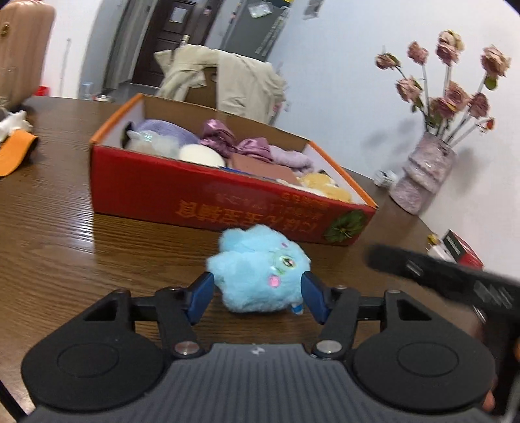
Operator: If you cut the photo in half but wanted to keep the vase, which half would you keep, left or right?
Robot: right
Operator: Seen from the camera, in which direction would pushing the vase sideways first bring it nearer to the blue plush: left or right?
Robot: left
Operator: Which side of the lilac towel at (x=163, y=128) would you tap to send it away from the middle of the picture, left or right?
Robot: right
